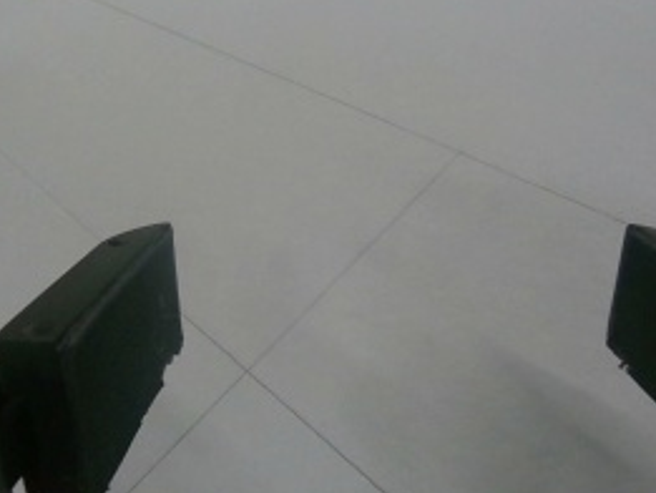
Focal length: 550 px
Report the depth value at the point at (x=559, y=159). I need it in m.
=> 0.161
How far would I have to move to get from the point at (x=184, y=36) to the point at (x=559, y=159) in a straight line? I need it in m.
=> 0.177
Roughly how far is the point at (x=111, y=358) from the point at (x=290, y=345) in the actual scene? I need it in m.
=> 0.069
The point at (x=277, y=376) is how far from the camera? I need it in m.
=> 0.136
